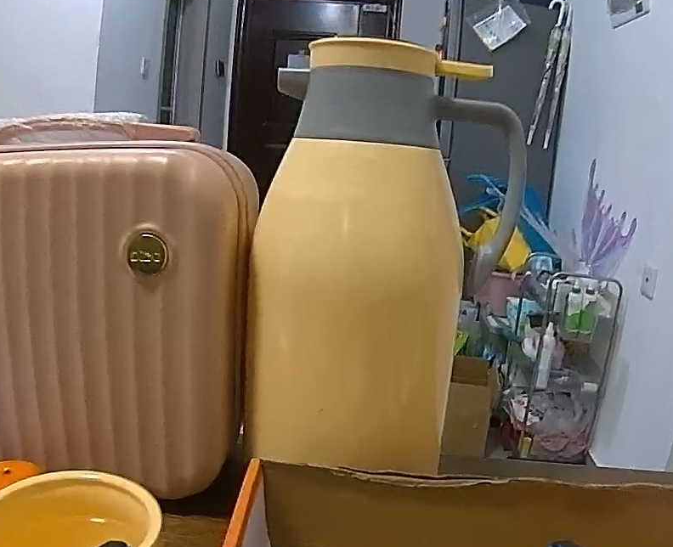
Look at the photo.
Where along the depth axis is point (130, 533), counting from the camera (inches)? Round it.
11 inches.

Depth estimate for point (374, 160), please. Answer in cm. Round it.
36 centimeters.

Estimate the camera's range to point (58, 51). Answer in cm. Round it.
238 centimeters.

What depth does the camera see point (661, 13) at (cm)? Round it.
168 centimeters.

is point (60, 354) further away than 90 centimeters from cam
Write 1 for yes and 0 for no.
0

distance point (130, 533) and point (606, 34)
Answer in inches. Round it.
97 inches.

